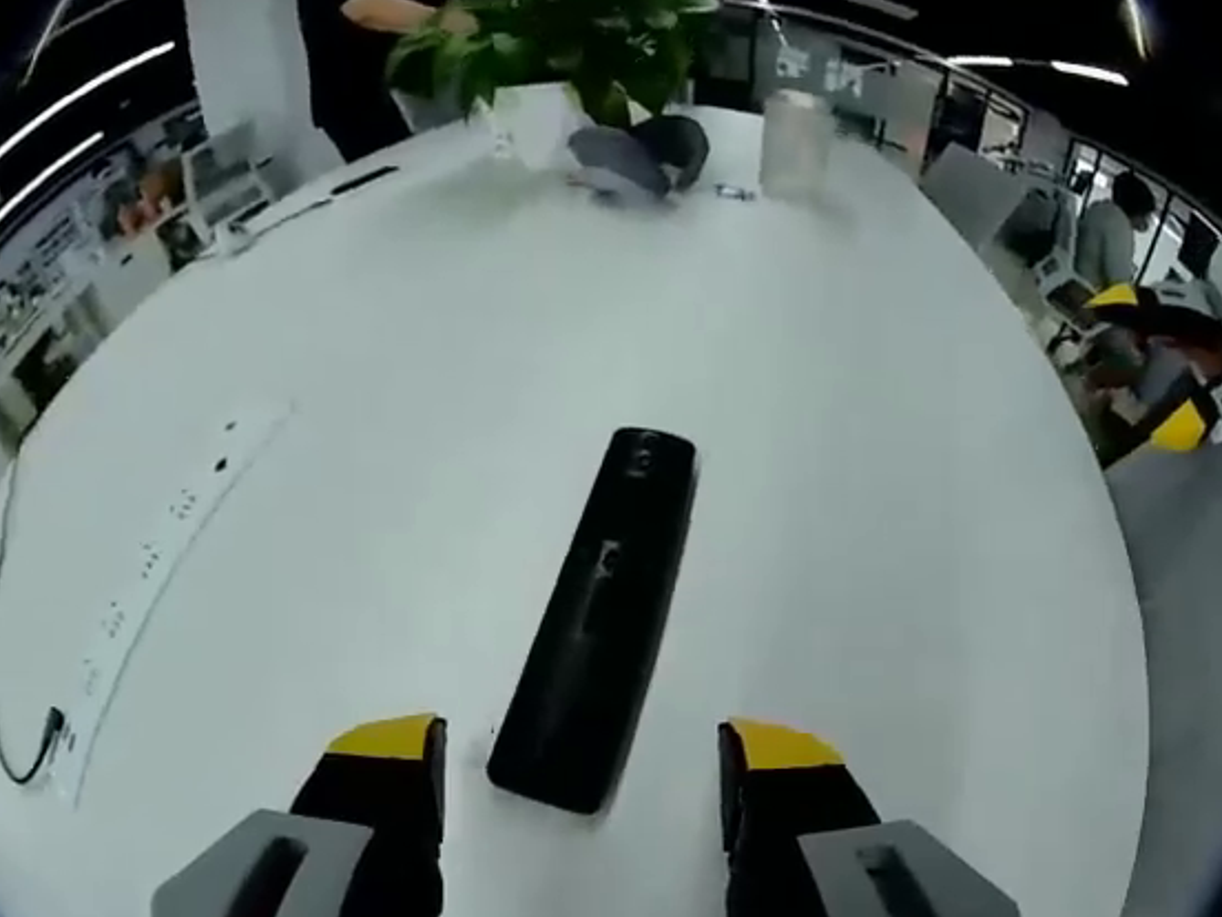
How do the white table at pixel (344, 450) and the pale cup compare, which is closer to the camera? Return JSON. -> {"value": "white table"}
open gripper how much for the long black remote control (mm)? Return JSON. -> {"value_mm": 41}
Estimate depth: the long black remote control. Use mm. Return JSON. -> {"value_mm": 156}
